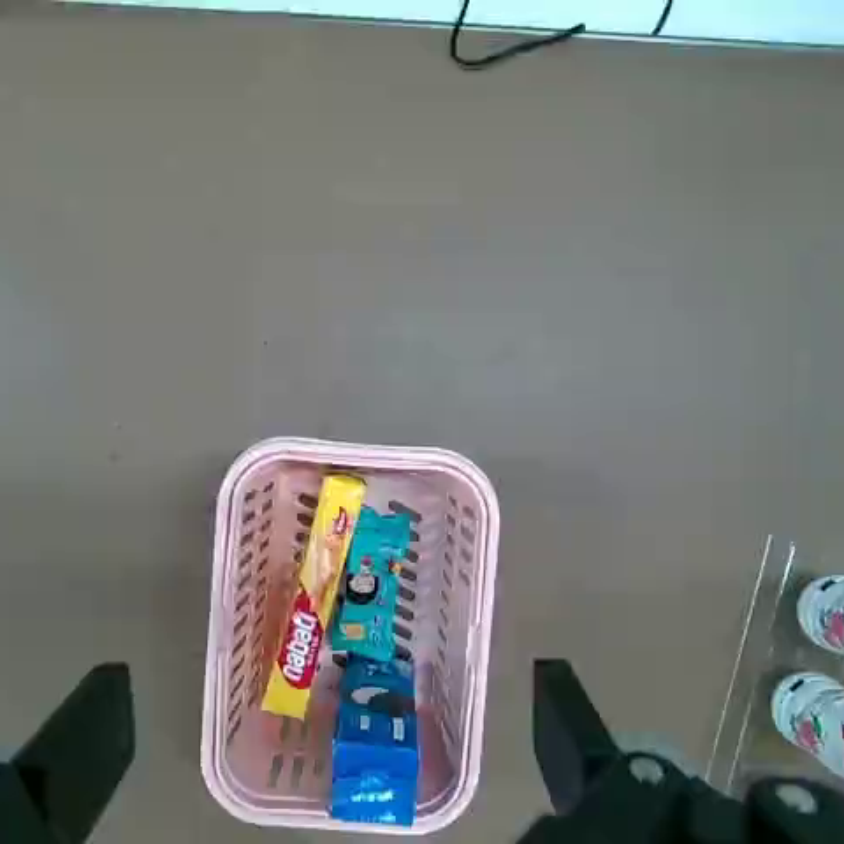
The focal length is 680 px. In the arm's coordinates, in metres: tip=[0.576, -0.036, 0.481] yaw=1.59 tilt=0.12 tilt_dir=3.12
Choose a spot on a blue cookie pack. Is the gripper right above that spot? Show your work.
Blue cookie pack: pixel (375, 762)
Going straight down, the gripper lands at: (365, 494)
Offset right in the image ≈ 0.008 m
Offset up in the image ≈ -0.172 m
Image right, in the arm's axes = (cos(yaw), sin(yaw)) = (cos(1.59), sin(1.59)) = (-0.019, 1.000)
Image up, in the arm's axes = (-sin(yaw), cos(yaw)) = (-1.000, -0.019)
Move = offset right × image right + offset up × image up = 0.008 × (-0.019, 1.000) + (-0.172) × (-1.000, -0.019) = (0.172, 0.011) m
New position = tip + move = (0.576, -0.036) + (0.172, 0.011) = (0.748, -0.025) m
Distance to move = √(0.172² + 0.011²) = 0.172 m
Lined up (within 0.02 m)? 0.172 ≥ 0.02, so no
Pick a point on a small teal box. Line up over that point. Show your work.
Small teal box: pixel (371, 596)
Going straight down, the gripper lands at: (365, 494)
Offset right in the image ≈ 0.004 m
Offset up in the image ≈ -0.096 m
Image right, in the arm's axes = (cos(yaw), sin(yaw)) = (cos(1.59), sin(1.59)) = (-0.019, 1.000)
Image up, in the arm's axes = (-sin(yaw), cos(yaw)) = (-1.000, -0.019)
Move = offset right × image right + offset up × image up = 0.004 × (-0.019, 1.000) + (-0.096) × (-1.000, -0.019) = (0.096, 0.006) m
New position = tip + move = (0.576, -0.036) + (0.096, 0.006) = (0.672, -0.030) m
Distance to move = √(0.096² + 0.006²) = 0.096 m
Lined up to begin with (within 0.02 m)? 0.096 ≥ 0.02, so no
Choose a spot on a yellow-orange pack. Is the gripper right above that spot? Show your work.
Yellow-orange pack: pixel (306, 612)
Going straight down, the gripper lands at: (365, 494)
Offset right in the image ≈ -0.047 m
Offset up in the image ≈ -0.093 m
Image right, in the arm's axes = (cos(yaw), sin(yaw)) = (cos(1.59), sin(1.59)) = (-0.019, 1.000)
Image up, in the arm's axes = (-sin(yaw), cos(yaw)) = (-1.000, -0.019)
Move = offset right × image right + offset up × image up = -0.047 × (-0.019, 1.000) + (-0.093) × (-1.000, -0.019) = (0.094, -0.045) m
New position = tip + move = (0.576, -0.036) + (0.094, -0.045) = (0.670, -0.081) m
Distance to move = √(0.094² + (-0.045)²) = 0.104 m
Lined up (within 0.02 m)? 0.104 ≥ 0.02, so no
